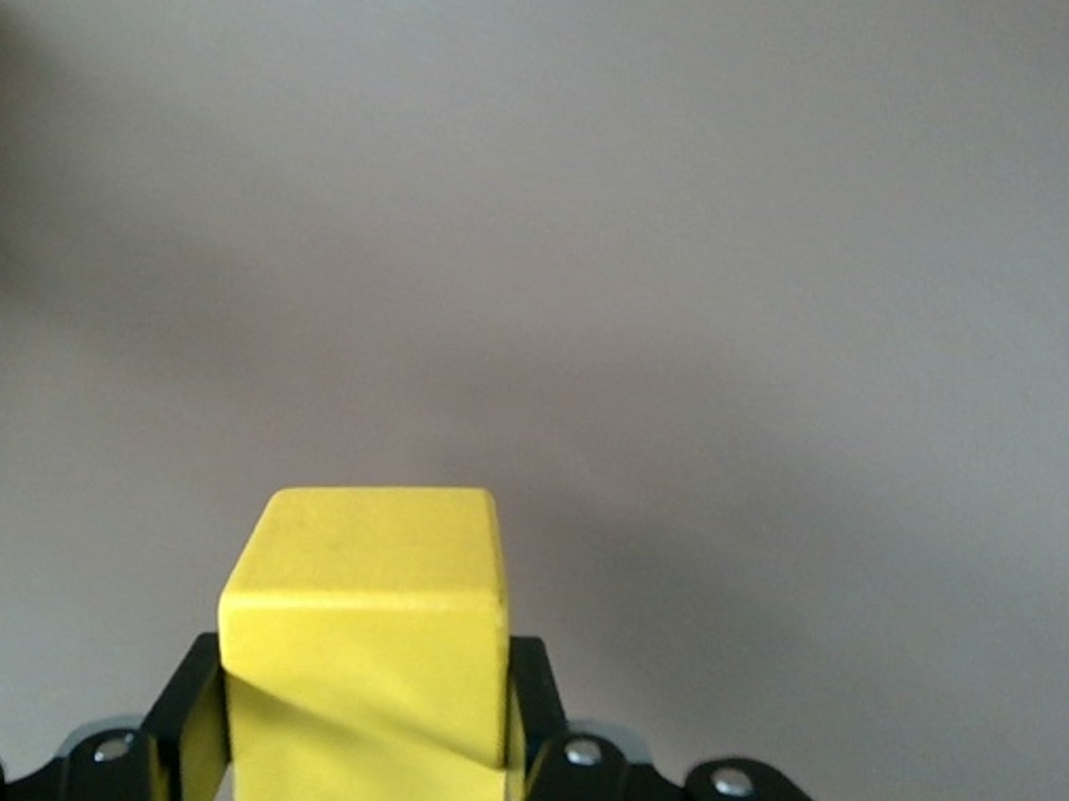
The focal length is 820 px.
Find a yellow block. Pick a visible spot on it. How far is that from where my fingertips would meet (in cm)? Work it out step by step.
Where the fingertips would meet: at (375, 681), depth ~ 16.4 cm
Yellow block: at (367, 656), depth ~ 13.9 cm
Forward = object depth - fingertip depth = 13.9 - 16.4 = -2.5 cm
Right of the fingertips ~ 0.0 cm
Down from the fingertips ~ -1.3 cm
Straight-line distance = sqrt(forward**2 + right**2 + down**2) = sqrt((-2.5)**2 + 0.0**2 + (-1.3)**2) = 2.8 cm
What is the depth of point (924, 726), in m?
0.36
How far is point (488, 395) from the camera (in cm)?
35.9
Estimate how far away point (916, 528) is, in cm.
34.3
